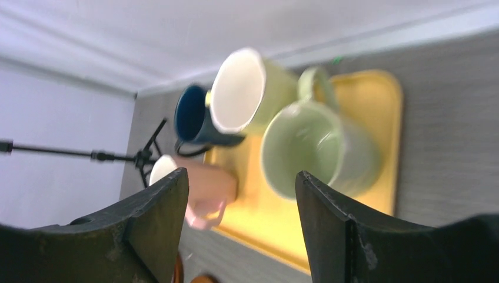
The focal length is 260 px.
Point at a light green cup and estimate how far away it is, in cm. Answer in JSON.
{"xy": [316, 142], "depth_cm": 29.5}
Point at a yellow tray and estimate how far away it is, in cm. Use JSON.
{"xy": [260, 222], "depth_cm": 35.3}
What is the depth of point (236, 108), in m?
0.265
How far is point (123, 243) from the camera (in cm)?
7.2
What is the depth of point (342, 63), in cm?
30.1
